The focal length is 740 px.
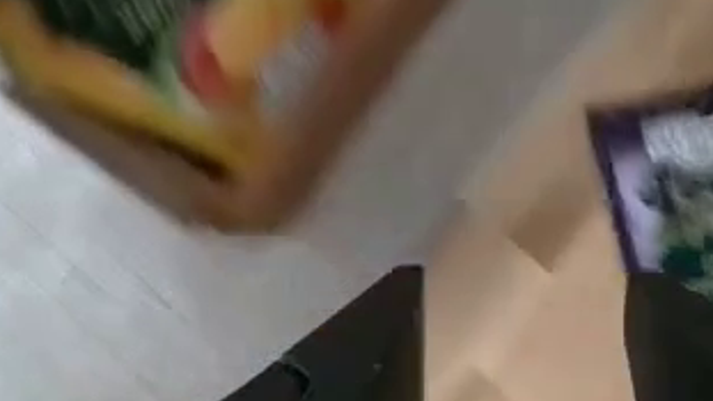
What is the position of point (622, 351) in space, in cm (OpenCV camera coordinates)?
(8.5, 4.9, 22.9)

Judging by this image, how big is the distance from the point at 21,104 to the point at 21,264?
9.3 centimetres

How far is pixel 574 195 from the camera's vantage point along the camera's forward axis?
235 millimetres

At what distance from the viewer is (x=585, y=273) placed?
233mm

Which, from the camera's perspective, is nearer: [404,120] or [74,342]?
[404,120]

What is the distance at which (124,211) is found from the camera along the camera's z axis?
27.0cm

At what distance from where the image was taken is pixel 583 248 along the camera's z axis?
233 mm

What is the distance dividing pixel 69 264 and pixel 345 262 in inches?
3.81

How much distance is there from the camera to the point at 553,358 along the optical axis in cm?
23.4

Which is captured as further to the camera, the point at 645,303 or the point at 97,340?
the point at 97,340

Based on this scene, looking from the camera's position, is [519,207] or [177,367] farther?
[177,367]

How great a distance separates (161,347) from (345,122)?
101 mm

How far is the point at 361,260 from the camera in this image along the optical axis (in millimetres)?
250

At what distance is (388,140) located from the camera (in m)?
0.249

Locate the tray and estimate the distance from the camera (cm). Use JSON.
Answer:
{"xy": [306, 10], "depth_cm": 21.7}

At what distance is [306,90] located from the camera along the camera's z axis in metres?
0.214

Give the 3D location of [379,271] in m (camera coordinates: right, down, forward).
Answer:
(0.008, 0.023, 0.248)

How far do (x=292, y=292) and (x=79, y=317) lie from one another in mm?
76
